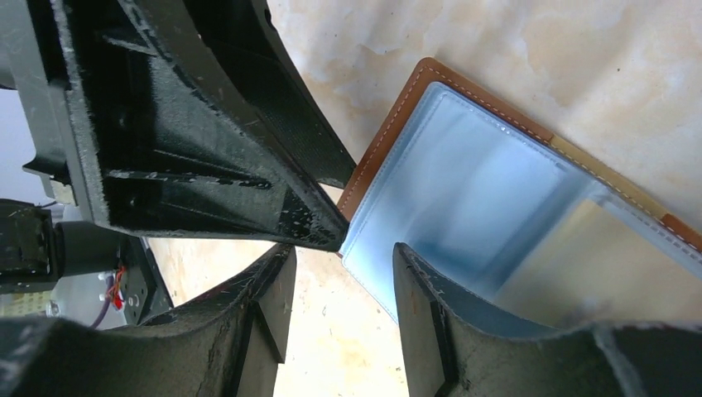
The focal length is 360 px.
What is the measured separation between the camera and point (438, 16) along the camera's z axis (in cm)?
15.3

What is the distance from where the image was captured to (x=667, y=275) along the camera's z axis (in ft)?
0.346

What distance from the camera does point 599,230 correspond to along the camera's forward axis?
0.114m

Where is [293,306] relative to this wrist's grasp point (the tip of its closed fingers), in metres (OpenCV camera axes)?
(-0.033, 0.046, 0.077)

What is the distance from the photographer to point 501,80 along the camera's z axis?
0.136m

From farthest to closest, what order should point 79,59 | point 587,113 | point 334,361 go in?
point 334,361 > point 587,113 > point 79,59

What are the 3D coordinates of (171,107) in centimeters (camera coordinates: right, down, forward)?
(-5.5, -2.9, 10.9)

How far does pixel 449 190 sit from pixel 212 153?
0.287 feet

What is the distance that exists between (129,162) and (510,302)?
0.139m

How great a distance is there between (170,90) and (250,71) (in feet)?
0.148

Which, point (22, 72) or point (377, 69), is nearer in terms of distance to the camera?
point (22, 72)

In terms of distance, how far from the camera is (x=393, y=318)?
0.554ft

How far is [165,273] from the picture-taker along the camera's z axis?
36.9cm

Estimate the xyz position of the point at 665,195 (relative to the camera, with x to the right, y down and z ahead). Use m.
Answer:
(0.094, -0.002, 0.105)

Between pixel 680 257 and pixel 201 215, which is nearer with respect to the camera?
pixel 680 257

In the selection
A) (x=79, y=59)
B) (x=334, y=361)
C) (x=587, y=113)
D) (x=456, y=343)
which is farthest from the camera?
(x=334, y=361)

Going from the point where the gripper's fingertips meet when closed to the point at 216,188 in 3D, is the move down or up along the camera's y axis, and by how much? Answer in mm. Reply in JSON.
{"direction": "up", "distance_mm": 25}

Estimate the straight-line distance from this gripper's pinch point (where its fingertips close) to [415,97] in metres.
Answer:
0.073

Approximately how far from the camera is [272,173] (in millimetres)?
119

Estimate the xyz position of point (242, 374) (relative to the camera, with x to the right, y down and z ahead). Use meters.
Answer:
(-0.023, 0.037, 0.076)

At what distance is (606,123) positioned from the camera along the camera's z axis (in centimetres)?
11.4

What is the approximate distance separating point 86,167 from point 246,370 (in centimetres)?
7.9

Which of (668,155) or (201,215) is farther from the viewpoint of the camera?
(201,215)

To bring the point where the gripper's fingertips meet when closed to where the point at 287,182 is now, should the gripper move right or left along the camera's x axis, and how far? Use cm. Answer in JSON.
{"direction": "left", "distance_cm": 1.8}

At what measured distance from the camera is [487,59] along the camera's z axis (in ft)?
0.459

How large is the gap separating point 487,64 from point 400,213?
0.225 ft

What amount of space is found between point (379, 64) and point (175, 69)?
0.107m
